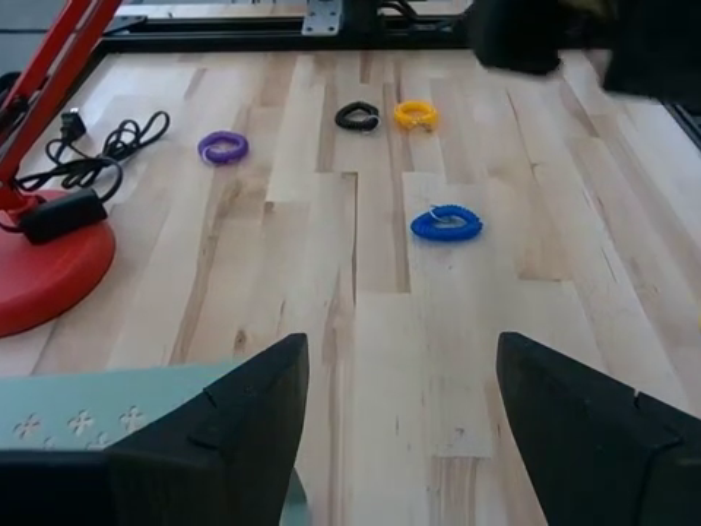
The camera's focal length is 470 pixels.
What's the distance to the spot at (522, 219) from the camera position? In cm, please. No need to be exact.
42 cm
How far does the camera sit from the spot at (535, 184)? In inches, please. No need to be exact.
18 in
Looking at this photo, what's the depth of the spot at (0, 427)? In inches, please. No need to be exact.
6 in
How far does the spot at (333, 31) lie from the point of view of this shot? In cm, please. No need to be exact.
66 cm
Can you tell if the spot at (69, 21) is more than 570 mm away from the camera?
no
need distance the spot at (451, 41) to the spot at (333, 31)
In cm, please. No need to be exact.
17 cm
